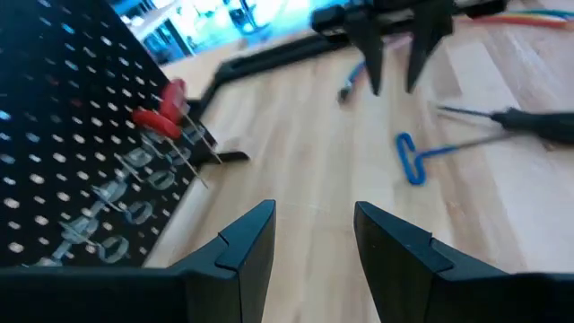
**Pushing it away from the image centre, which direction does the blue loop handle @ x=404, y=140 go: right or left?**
right

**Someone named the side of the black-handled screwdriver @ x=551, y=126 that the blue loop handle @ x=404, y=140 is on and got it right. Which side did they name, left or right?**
left

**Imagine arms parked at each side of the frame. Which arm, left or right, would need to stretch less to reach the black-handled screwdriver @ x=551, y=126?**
right

